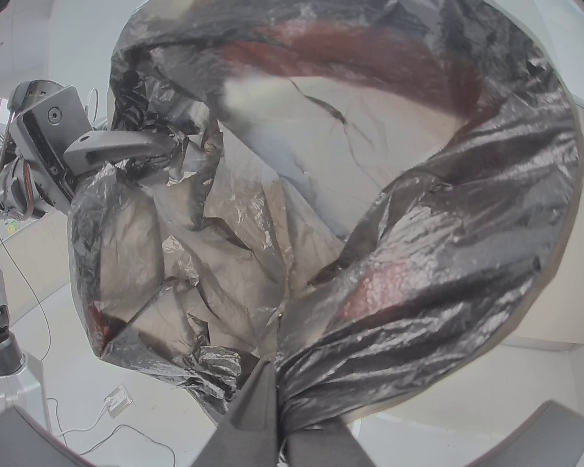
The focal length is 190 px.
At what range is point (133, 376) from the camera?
1.629ft

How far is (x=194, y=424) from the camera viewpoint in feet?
1.216

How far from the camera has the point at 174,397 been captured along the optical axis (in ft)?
1.467

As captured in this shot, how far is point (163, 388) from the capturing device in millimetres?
474

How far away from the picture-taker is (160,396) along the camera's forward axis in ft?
1.452

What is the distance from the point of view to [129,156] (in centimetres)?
8.0

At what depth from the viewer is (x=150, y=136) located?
0.084 meters

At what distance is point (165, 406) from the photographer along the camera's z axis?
0.414 metres
